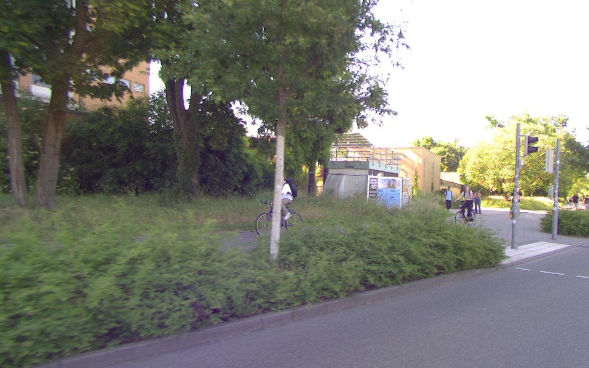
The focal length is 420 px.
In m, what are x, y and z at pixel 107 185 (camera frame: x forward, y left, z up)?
(20.47, 8.88, -0.09)

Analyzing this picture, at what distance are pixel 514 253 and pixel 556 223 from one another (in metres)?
7.89

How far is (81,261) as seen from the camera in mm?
4347

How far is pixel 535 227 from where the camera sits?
1776 centimetres

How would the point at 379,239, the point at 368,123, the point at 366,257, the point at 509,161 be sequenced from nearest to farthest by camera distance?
the point at 368,123 → the point at 366,257 → the point at 379,239 → the point at 509,161

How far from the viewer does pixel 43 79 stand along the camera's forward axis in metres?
9.91

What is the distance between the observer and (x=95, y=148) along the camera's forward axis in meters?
22.4

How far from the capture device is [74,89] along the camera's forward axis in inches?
438

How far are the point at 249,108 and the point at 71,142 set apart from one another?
20.3 meters

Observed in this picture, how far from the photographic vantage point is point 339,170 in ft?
76.8

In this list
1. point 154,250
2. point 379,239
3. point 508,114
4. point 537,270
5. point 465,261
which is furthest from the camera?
point 508,114

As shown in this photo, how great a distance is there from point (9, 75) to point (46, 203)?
410cm

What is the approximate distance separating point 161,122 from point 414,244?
17.7m

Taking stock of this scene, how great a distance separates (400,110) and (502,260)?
16.9 feet

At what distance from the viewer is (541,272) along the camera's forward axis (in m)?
8.11

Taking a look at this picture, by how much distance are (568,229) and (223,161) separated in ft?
56.9

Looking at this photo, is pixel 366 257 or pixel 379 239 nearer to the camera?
pixel 366 257

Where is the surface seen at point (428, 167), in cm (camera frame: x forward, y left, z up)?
(4578, -1492, 173)

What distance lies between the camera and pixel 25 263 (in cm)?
402

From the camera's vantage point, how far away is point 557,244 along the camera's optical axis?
1248cm

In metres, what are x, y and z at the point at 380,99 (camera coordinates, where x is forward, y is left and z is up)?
(5.94, -1.23, 1.15)

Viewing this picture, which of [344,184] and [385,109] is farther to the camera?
[344,184]
